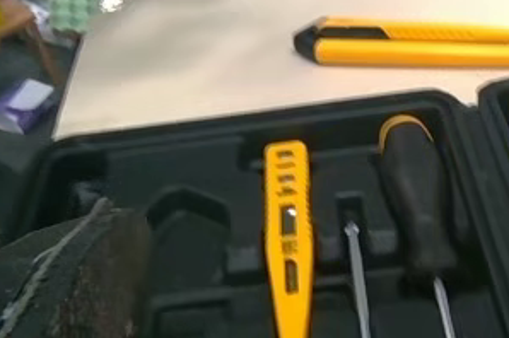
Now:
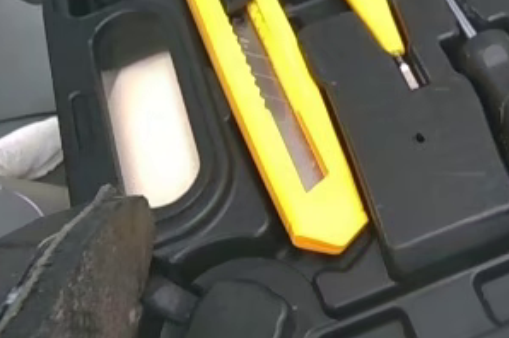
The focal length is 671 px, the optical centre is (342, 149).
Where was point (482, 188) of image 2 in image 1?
out of view
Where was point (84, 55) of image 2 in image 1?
hidden
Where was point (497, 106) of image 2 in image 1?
out of view
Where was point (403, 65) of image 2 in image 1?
out of view
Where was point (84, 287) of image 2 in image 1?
on the gripper
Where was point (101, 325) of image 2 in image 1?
on the gripper
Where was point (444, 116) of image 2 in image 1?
out of view
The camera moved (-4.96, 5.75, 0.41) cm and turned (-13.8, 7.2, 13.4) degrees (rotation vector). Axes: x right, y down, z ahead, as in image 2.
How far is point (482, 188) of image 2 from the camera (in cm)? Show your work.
Match in image 1: out of view, so can't triangulate
Depth ~ 18.7 cm
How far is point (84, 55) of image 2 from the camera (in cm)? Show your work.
Match in image 1: hidden, so can't triangulate
Depth ~ 22.9 cm
